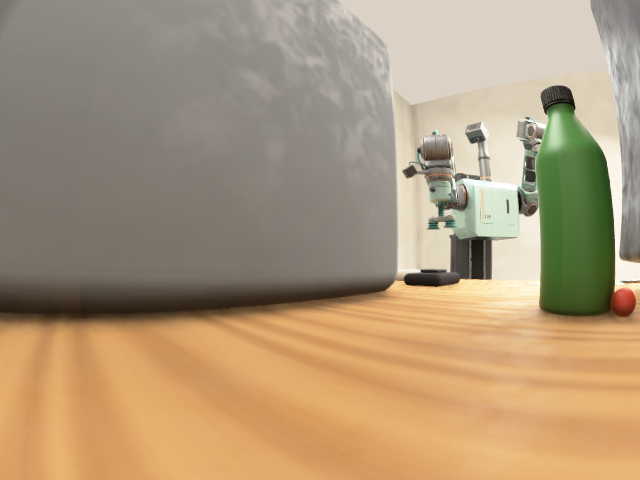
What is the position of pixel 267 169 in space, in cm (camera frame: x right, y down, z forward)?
(-5.2, -6.9, 29.6)

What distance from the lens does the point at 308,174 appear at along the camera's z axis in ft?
1.11

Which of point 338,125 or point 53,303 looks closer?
point 53,303

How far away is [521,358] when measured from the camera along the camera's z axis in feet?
0.42

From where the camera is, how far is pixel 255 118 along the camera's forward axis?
0.28 meters

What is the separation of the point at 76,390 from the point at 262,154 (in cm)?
25.7

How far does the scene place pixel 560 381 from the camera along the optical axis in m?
0.09

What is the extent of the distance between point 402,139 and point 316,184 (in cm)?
289.0

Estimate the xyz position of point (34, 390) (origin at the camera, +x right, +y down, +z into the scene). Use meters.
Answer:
(-0.100, 0.053, 0.065)

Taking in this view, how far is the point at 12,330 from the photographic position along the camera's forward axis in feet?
0.37

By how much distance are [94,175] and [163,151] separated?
2.35 inches

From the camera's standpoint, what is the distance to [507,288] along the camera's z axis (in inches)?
20.80

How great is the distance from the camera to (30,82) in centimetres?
12.8

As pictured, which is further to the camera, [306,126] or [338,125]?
[338,125]

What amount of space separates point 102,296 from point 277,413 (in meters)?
0.17

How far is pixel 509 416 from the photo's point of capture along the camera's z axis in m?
0.07

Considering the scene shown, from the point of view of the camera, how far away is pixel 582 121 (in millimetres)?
1935

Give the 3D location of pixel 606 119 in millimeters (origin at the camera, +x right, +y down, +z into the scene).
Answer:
(2570, -1081, 1762)

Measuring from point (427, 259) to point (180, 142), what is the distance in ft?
9.94

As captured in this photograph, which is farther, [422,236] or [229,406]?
[422,236]

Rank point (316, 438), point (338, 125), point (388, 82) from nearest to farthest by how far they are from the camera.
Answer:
point (316, 438) → point (338, 125) → point (388, 82)

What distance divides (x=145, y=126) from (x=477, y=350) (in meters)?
0.28

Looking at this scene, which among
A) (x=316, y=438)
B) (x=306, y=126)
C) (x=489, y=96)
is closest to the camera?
(x=316, y=438)
